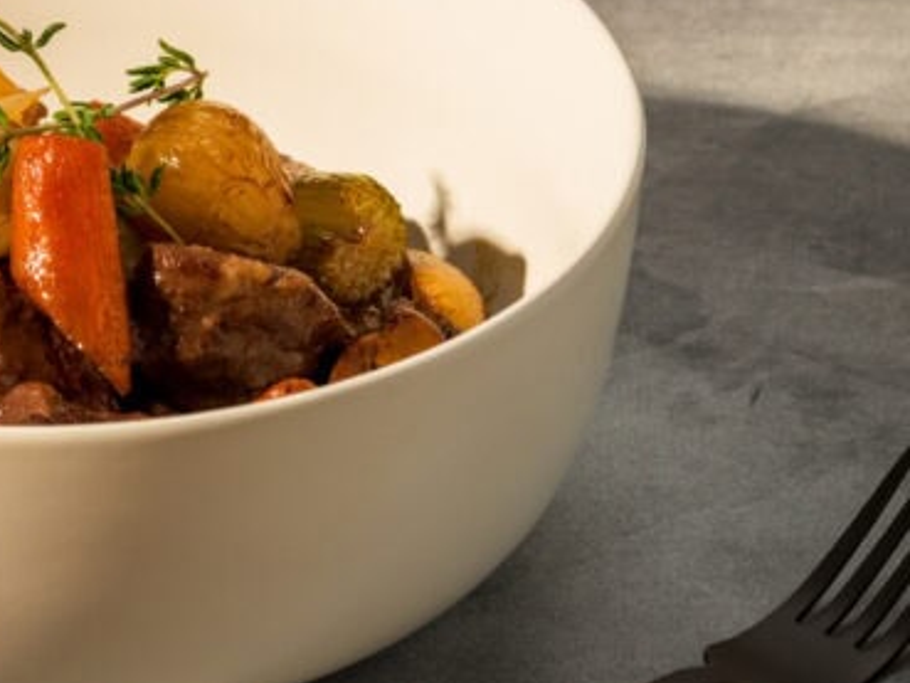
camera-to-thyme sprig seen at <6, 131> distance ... 0.551 meters
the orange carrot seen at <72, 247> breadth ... 0.016 meters
